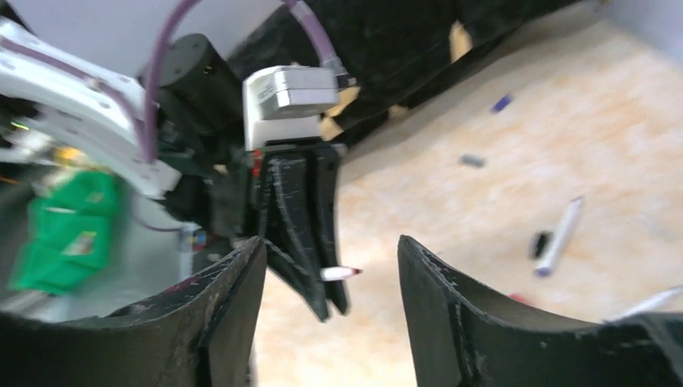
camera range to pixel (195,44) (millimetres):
261
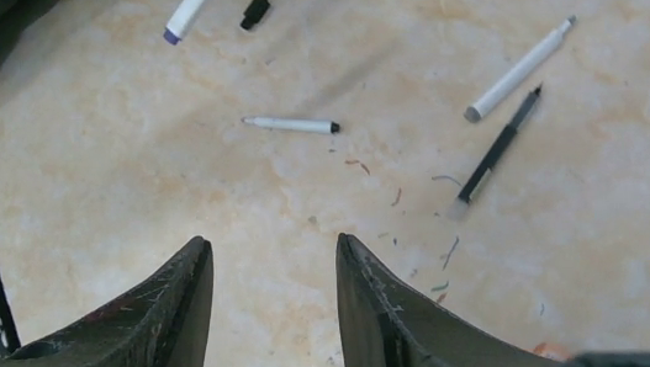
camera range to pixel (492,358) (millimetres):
73
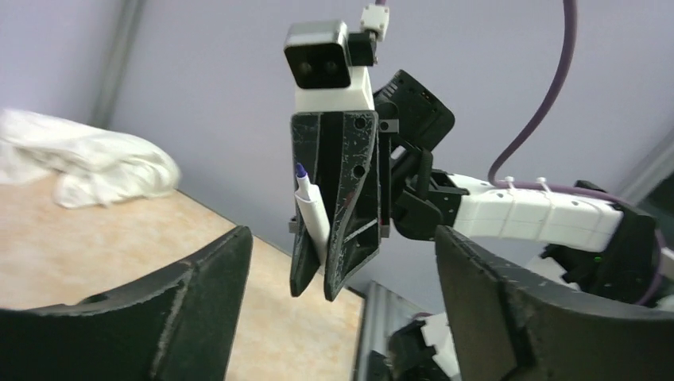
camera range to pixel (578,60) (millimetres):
594
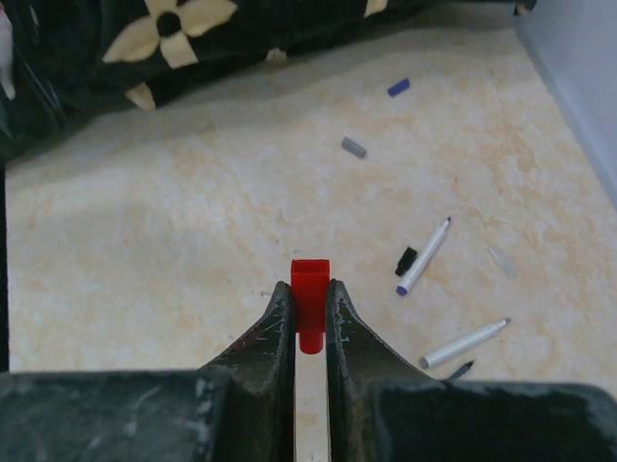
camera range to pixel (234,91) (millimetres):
551
